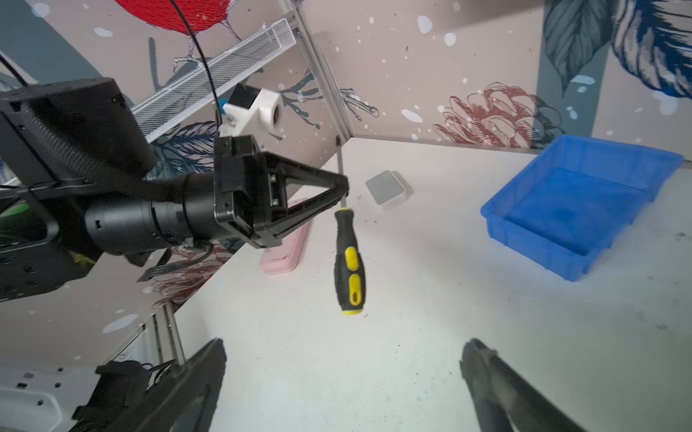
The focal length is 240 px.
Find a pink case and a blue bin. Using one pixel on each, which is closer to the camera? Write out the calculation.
Pink case: pixel (279, 258), depth ≈ 53.1 cm
Blue bin: pixel (563, 209), depth ≈ 37.1 cm
Comparison: 37.1 < 53.1
Closer: blue bin
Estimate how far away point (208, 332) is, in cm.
52.0
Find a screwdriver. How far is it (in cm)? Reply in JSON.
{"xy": [349, 270], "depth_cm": 19.4}
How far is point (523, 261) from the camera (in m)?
0.350
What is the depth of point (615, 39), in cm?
34.4
